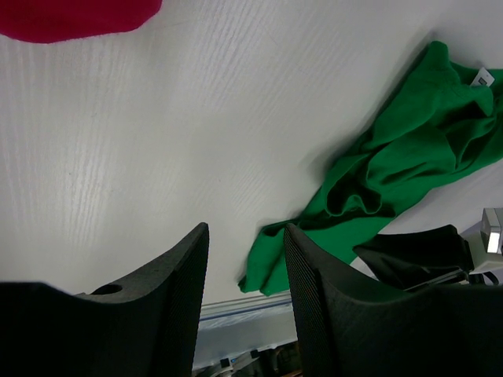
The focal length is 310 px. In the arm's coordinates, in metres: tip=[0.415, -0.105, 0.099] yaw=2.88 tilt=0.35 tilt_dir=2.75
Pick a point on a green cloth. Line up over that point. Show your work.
Green cloth: at (438, 131)
Going straight down, the gripper lands at: (201, 118)
Gap right in the picture ~ 0.184 m
Gap up in the picture ~ -0.037 m
Picture right, in the arm's axes = (cos(yaw), sin(yaw)) = (cos(2.88), sin(2.88)) = (-0.966, 0.259)
Picture up, in the arm's axes = (-sin(yaw), cos(yaw)) = (-0.259, -0.966)
Move = gap right * picture right + gap up * picture up = 0.184 * (-0.966, 0.259) + (-0.037) * (-0.259, -0.966) = (-0.168, 0.083) m
Target = tip + move = (0.415, -0.105) + (-0.168, 0.083) = (0.247, -0.022) m
Length of the move = sqrt((-0.168)**2 + 0.083**2) = 0.187 m
Lined up before the move (within 0.02 m)? 0.187 >= 0.02, so no
